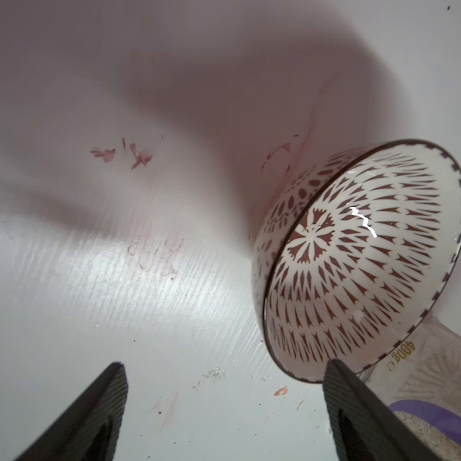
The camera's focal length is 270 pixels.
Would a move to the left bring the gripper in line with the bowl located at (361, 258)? No
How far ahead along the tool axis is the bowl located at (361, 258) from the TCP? 0.078 m
